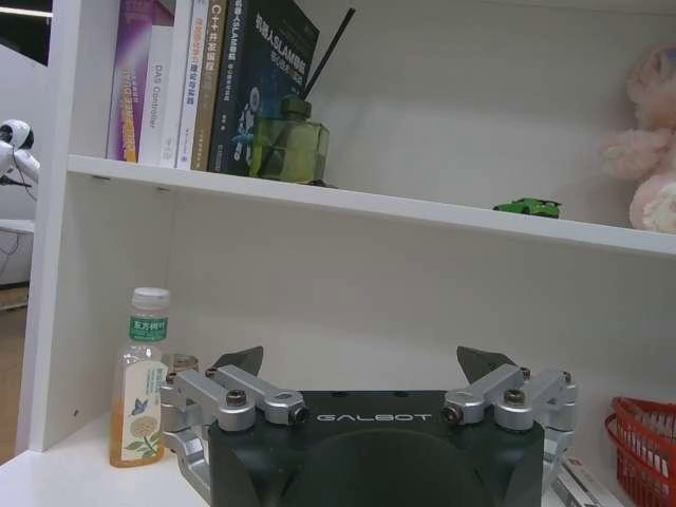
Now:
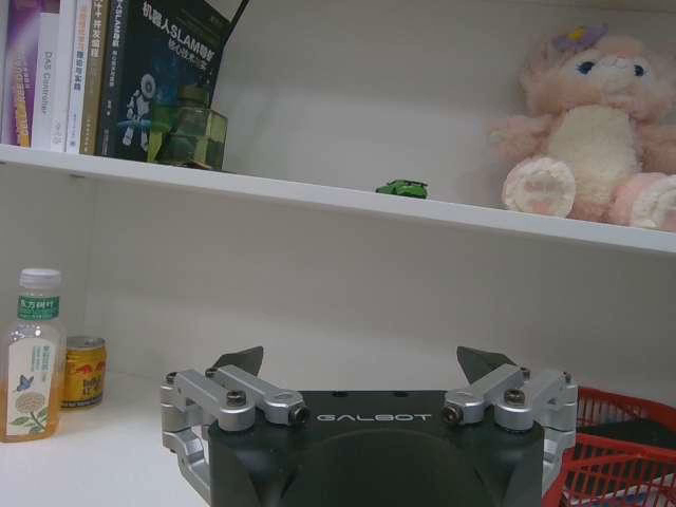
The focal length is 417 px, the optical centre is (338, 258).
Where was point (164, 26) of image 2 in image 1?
[269, 38]
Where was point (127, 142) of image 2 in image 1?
[237, 157]
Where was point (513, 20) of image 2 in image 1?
[617, 30]
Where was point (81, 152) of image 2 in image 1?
[193, 168]
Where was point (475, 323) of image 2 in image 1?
[571, 340]
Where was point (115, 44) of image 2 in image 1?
[232, 58]
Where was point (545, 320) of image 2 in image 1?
[644, 337]
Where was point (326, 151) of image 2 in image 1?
[418, 164]
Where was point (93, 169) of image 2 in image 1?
[219, 187]
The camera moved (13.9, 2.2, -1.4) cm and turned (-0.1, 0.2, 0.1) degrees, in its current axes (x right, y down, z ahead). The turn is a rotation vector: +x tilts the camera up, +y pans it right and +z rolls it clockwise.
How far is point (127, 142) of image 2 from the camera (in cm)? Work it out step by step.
Same point in image 1: (237, 157)
Lens distortion: small
Corrected for the turn = (237, 157) rotated by (0.1, -0.2, -0.1) degrees = (235, 156)
Parallax in x = 235 - 127 = 108 px
Pixels from centre = 235 - 338 = -103 px
Depth = (focal length · move right - pixels from centre · move ahead) / parallax = (417 · 13.9 - (-103) · (-1.4)) / 108 = (5796.3 - 144.2) / 108 = 5652.1 / 108 = 52.3 cm
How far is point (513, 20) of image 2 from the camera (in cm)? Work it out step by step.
Same point in image 1: (617, 30)
Lens distortion: small
Corrected for the turn = (617, 30) rotated by (0.1, -0.2, -0.1) degrees = (615, 29)
Parallax in x = 615 - 513 = 102 px
Pixels from centre = 615 - 338 = 277 px
Depth = (focal length · move right - pixels from centre · move ahead) / parallax = (417 · 13.9 - 277 · (-1.4)) / 102 = (5796.3 - (-387.8)) / 102 = 6184.1 / 102 = 60.6 cm
